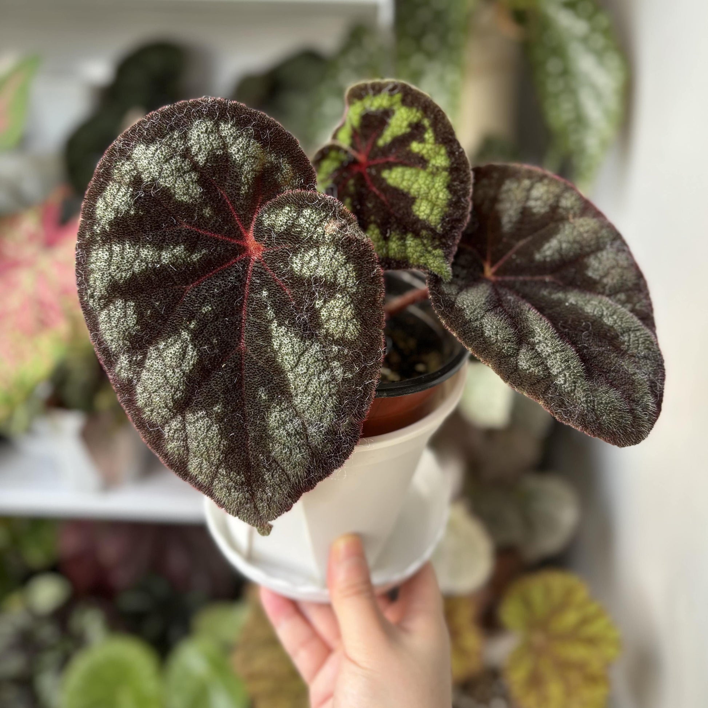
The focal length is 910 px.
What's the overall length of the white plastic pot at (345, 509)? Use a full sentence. The real-world length of the white plastic pot at (345, 509) comes to approximately 13.2 cm.
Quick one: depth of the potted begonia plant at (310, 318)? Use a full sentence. In this image, the depth of the potted begonia plant at (310, 318) is roughly 32.7 cm.
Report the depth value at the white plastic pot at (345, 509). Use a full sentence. The estimated depth of the white plastic pot at (345, 509) from the camera is 40.9 cm.
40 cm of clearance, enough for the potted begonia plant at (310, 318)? yep
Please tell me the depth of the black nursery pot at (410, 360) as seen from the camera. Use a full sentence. From where the picture was taken, the black nursery pot at (410, 360) is about 41.6 cm away.
